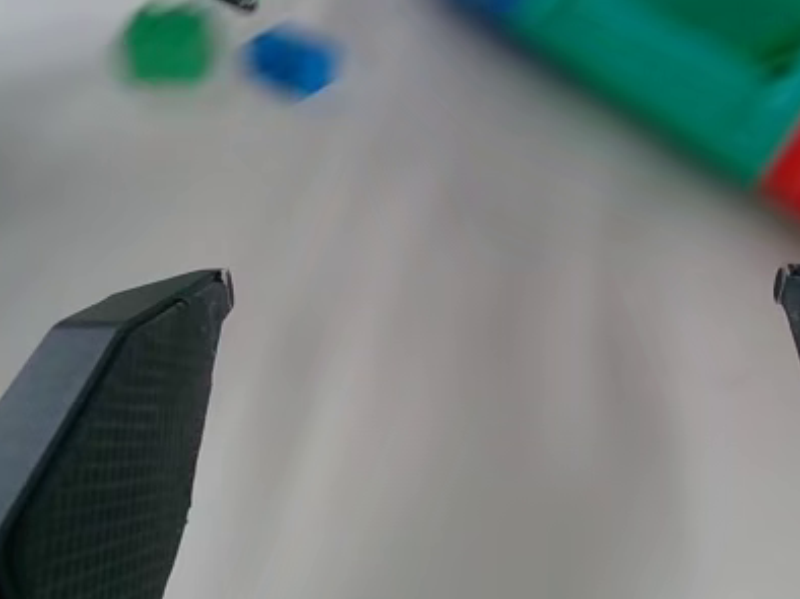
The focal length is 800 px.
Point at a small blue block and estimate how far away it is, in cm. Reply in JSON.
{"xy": [289, 57], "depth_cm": 30.4}
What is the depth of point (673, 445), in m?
0.189
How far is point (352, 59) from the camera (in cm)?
32.8
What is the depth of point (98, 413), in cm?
6.4
